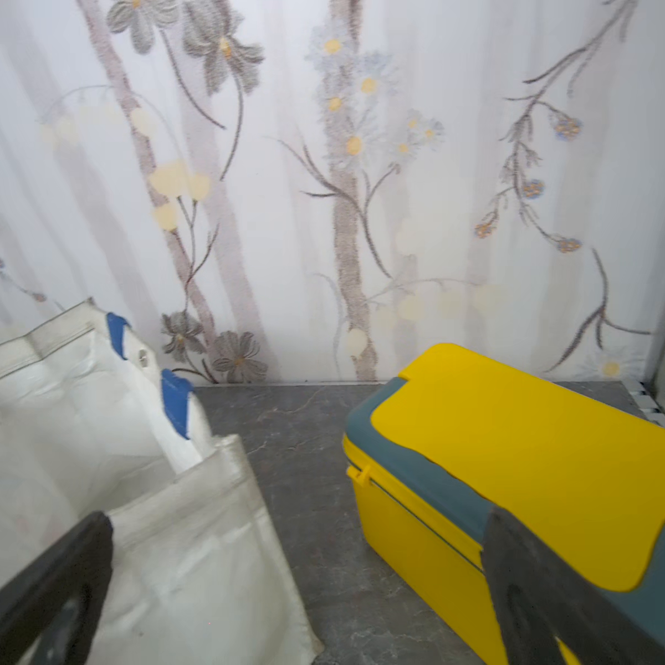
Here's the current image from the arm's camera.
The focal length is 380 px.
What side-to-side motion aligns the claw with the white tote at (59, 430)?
left: 26.1 centimetres
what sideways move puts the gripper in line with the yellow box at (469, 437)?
right: 13.2 centimetres
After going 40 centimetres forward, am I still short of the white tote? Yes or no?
no
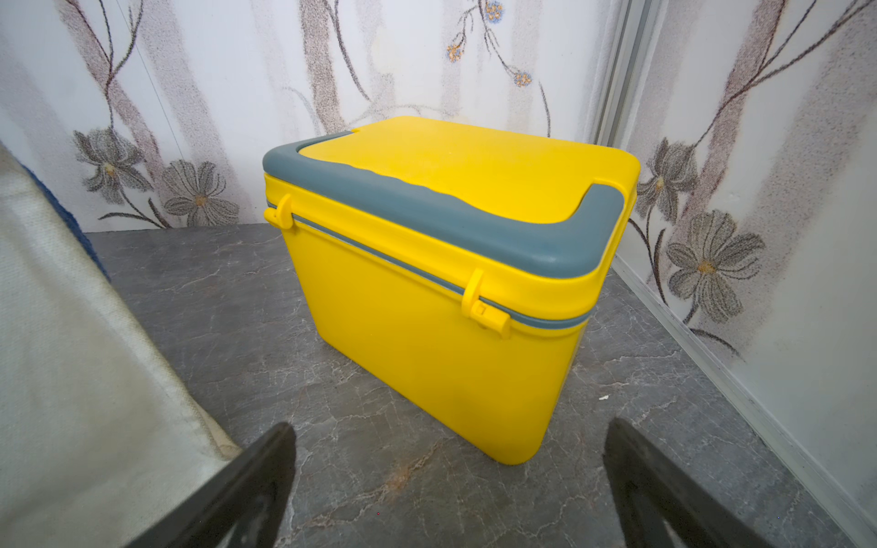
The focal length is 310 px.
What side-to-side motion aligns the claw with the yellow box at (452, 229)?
right: 0.2 centimetres
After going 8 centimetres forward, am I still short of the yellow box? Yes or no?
no
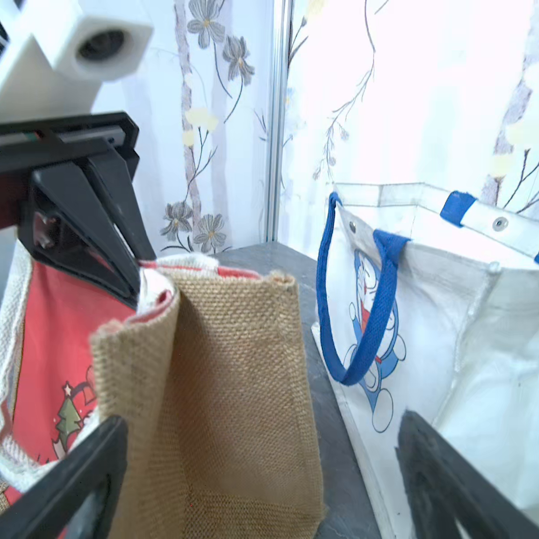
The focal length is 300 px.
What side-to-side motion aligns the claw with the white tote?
right: 17.0 centimetres
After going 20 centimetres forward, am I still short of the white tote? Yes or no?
no
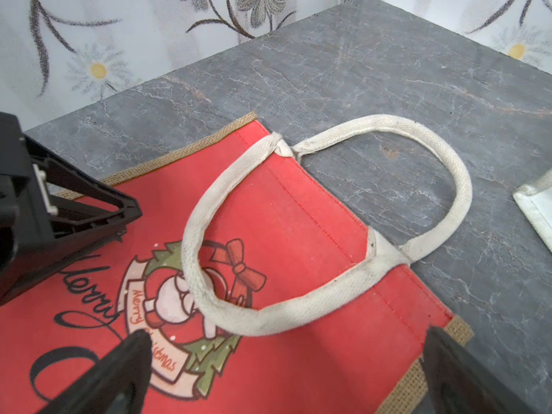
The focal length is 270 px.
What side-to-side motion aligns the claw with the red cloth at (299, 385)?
right: 0.9 centimetres
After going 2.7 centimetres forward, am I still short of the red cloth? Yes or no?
yes
